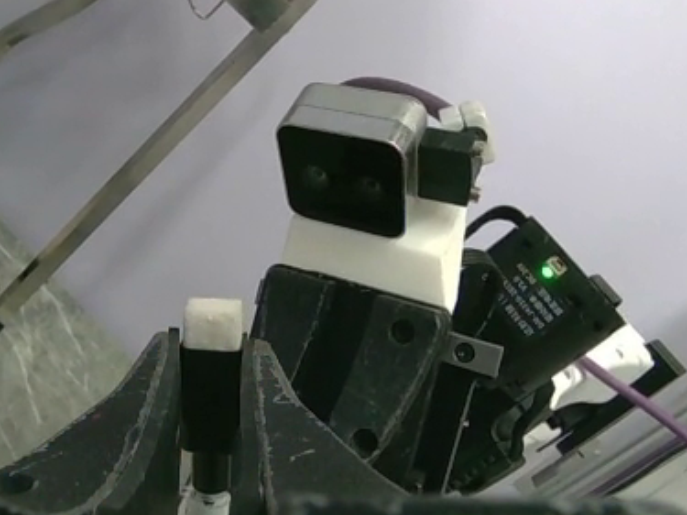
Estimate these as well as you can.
- Find the depth of the spot at pixel [305, 248]. Use cm. Round it.
- 24 cm.
- If I'm looking through this camera, how far away is the spot at pixel [90, 241] (cm)? Round it.
- 77 cm.
- Check which of the spot at pixel [207, 81] and the spot at pixel [352, 198] is farther from the camera.
- The spot at pixel [207, 81].
- Tell me: the spot at pixel [616, 405] or the spot at pixel [490, 255], which is nearer the camera?
- The spot at pixel [490, 255].
- How far away does the spot at pixel [418, 275] sit from the point where this was shot (cm)? Round it.
- 23 cm.
